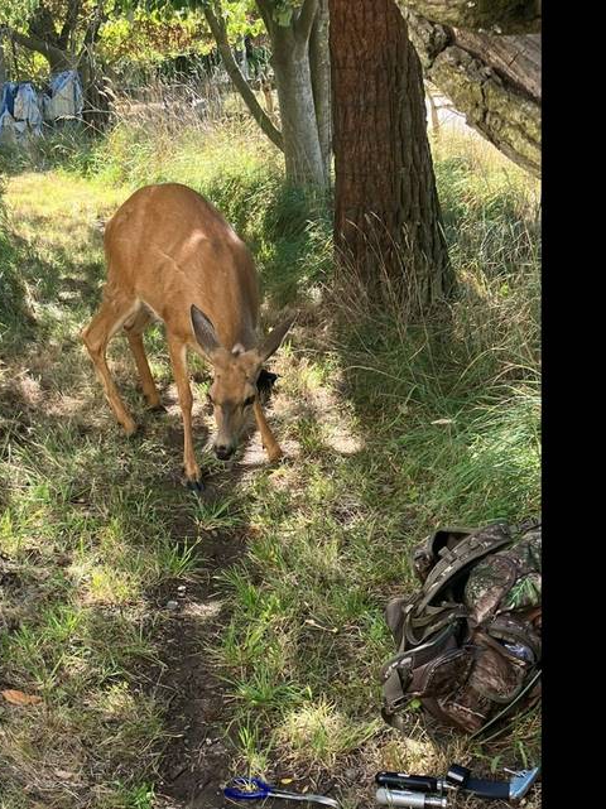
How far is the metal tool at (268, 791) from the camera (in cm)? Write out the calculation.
Opposite edges: (222, 791), (337, 800)
True span across the line of sight ≈ 36.2 cm
Apparent span = √((337 - 222)² + (800 - 791)²) = 115 px
Focal length ≈ 1220 px
Distance from the camera = focal length × true span / apparent span = 1220 × 36.2 / 115 = 384.0 cm
